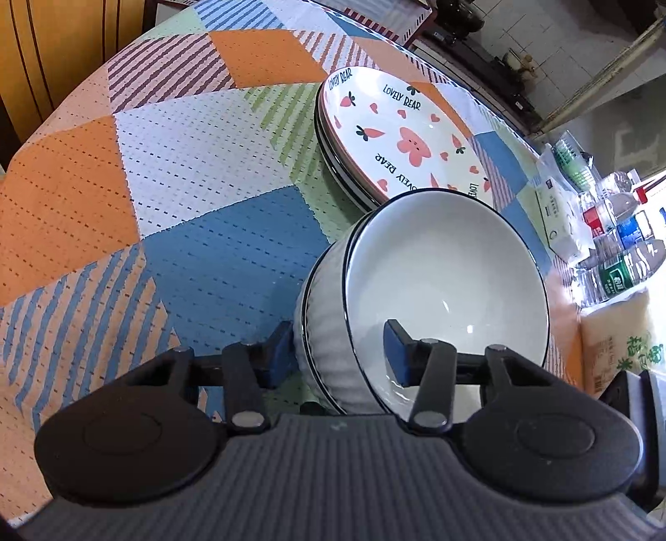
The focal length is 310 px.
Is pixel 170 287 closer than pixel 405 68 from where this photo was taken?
Yes

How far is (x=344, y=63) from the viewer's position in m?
0.359

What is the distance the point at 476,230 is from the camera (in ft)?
0.534

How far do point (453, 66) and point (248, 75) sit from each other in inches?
47.08

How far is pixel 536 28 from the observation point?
1067 mm

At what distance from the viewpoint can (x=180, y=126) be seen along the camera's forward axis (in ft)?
0.684

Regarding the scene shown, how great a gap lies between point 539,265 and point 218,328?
16.85 inches

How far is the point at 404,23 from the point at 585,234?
1056mm

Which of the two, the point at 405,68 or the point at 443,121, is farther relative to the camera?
the point at 405,68

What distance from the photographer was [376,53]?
1.384ft

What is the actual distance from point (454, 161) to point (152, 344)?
1.064 feet

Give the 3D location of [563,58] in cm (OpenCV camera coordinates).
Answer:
(127.8, -110.7, 110.8)

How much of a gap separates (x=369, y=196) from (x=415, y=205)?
0.192 feet

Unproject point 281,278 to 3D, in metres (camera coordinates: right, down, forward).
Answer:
(-0.036, 0.014, 0.201)

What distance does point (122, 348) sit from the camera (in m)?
0.136

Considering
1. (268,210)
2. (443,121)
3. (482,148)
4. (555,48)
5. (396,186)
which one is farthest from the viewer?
(555,48)

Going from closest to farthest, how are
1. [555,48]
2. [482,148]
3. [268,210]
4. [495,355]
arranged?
[495,355] → [268,210] → [482,148] → [555,48]

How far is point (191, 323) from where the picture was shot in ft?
0.531

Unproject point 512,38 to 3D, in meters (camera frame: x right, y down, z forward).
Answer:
(0.965, -1.192, 1.179)

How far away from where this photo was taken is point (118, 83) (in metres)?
0.194

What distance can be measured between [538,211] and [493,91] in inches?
41.81

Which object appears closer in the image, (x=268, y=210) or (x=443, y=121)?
(x=268, y=210)

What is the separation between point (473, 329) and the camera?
16.7 centimetres
